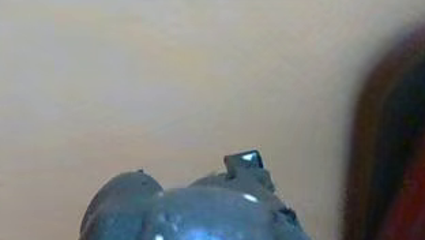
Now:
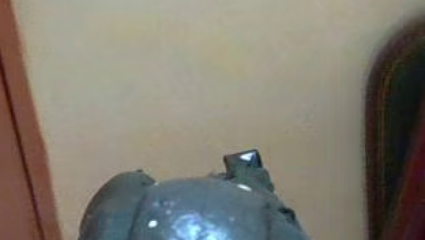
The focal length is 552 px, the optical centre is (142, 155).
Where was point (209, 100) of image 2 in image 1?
[166, 107]
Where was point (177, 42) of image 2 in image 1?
[131, 38]
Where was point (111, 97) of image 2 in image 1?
[47, 98]
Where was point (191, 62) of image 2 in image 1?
[147, 61]
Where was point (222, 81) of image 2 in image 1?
[183, 86]
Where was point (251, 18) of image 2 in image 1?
[222, 13]
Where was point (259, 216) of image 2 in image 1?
on the gripper
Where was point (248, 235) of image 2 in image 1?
on the gripper
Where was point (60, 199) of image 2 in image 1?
out of view
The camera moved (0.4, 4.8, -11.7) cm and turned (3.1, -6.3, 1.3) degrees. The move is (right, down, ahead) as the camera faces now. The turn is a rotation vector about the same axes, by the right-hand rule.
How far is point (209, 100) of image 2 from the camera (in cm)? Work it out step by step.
Same point in image 1: (166, 107)
Lens distortion: small
Corrected for the turn = (166, 107) rotated by (-3.1, 6.3, -1.3) degrees = (226, 135)
Disparity in y = 135 − 100 = 35 px
Pixels from centre = 135 − 155 = -20 px
Depth = (focal length × move down − pixels from centre × move ahead) ÷ disparity = (552 × 4.8 − (-20) × (-11.7)) ÷ 35 = (2649.6 − 234) ÷ 35 = 2415.6 ÷ 35 = 69.0 cm
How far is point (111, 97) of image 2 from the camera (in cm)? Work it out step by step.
Same point in image 1: (47, 98)
Lens distortion: small
Corrected for the turn = (47, 98) rotated by (-3.1, 6.3, -1.3) degrees = (108, 130)
Disparity in y = 130 − 97 = 33 px
Pixels from centre = 130 − 155 = -25 px
Depth = (focal length × move down − pixels from centre × move ahead) ÷ disparity = (552 × 4.8 − (-25) × (-11.7)) ÷ 33 = (2649.6 − 292.5) ÷ 33 = 2357.1 ÷ 33 = 71.4 cm
